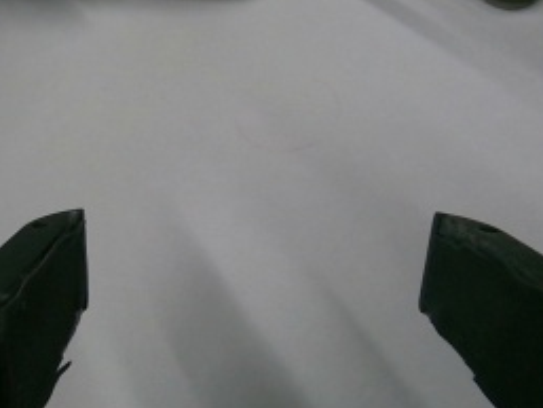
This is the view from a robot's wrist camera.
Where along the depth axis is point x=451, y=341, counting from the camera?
9.3 centimeters
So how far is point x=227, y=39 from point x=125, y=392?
14.9 centimeters
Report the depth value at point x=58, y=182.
16.7 centimeters
